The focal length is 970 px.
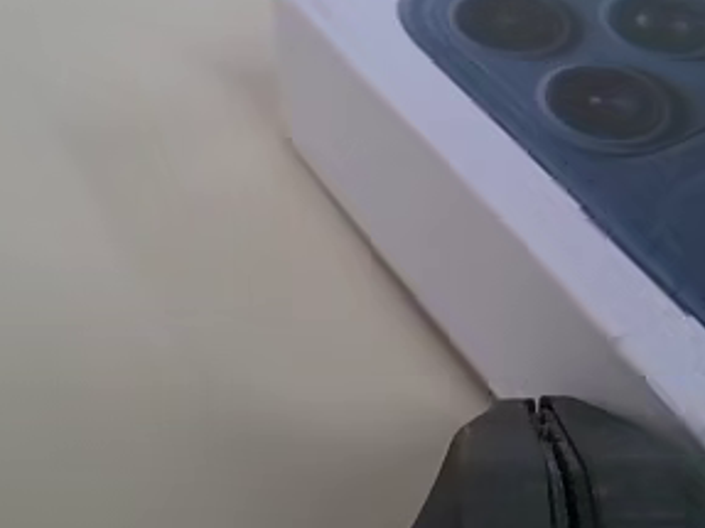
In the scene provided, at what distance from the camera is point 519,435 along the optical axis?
0.253ft

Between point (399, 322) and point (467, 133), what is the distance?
3.1cm

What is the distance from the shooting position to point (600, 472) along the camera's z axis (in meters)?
0.071

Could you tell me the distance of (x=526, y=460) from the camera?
73 mm

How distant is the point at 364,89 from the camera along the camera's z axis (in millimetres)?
118

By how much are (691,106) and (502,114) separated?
23 mm

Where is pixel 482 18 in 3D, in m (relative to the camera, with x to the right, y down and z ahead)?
(0.016, -0.031, 0.124)

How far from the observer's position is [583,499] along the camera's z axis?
0.069m

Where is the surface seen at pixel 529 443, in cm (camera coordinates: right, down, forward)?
(1.4, 1.4, 7.5)

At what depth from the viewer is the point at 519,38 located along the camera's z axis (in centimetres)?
12.1

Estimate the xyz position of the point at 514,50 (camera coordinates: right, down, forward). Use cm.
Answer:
(2.0, -2.6, 11.9)

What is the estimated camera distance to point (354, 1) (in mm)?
126

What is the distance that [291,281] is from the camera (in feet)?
0.429

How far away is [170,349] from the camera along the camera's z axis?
0.120m

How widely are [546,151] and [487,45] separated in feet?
0.066
